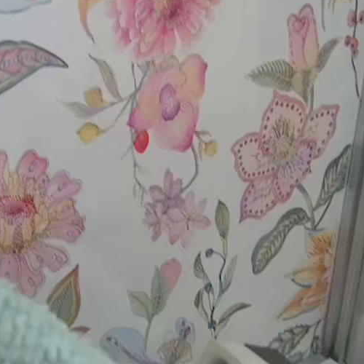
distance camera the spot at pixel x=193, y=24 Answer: 20.3 in
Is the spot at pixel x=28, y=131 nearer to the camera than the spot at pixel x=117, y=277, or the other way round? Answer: The spot at pixel x=28, y=131
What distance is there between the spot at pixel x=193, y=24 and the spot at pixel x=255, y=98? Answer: 4.7 in
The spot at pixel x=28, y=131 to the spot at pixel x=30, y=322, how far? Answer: 14.9 in
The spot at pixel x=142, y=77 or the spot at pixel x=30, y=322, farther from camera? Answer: The spot at pixel x=142, y=77
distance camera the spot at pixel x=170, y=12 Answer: 19.5 in
